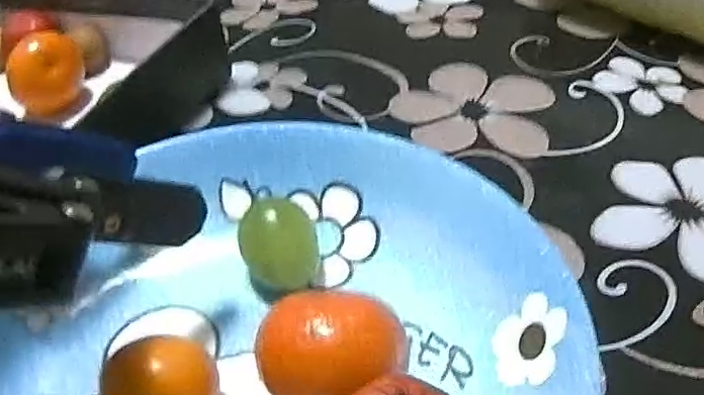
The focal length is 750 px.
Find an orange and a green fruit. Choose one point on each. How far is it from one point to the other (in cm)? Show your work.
Orange: at (322, 343), depth ≈ 18.6 cm
Green fruit: at (277, 238), depth ≈ 23.4 cm
Offset across the image ≈ 3.4 cm
Depth offset = 23.4 - 18.6 = 4.8 cm
Distance = √(offset across the image² + depth offset²) = √(3.4² + 4.8²) = 5.9 cm
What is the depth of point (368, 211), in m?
0.254
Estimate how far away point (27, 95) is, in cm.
31.4
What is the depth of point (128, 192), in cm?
18.5
